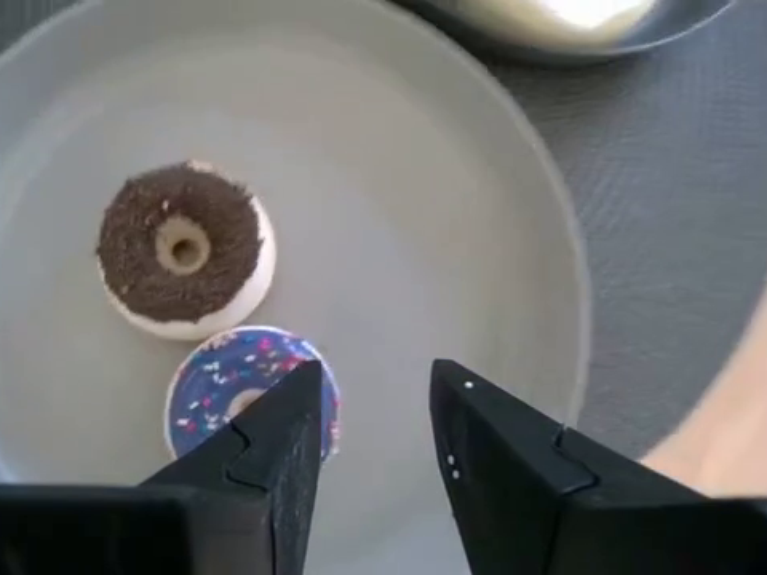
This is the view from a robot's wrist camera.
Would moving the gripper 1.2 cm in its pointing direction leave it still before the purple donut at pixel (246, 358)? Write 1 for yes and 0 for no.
1
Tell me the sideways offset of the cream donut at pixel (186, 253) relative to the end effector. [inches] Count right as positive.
-1.8
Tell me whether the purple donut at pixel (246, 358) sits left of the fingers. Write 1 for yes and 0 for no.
1
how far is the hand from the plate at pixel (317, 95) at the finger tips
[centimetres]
11.1
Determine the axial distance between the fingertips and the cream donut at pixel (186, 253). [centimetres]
4.0
